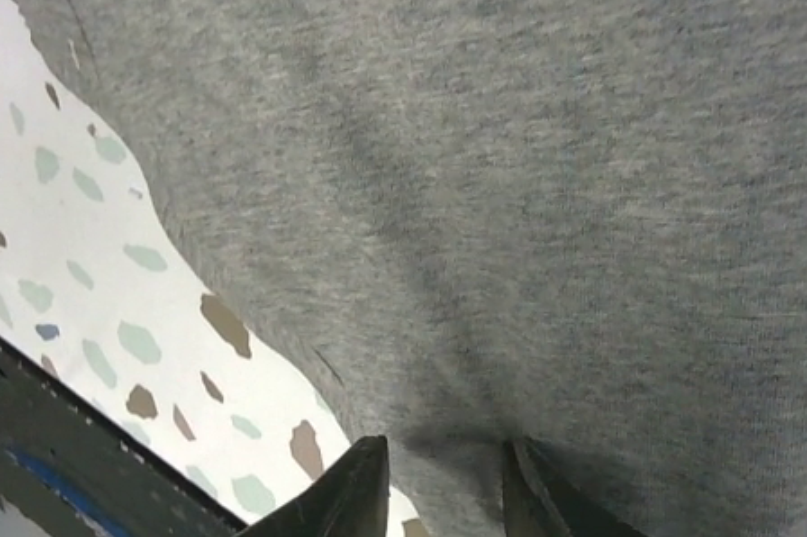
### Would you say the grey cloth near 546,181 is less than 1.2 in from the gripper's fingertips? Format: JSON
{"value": false}

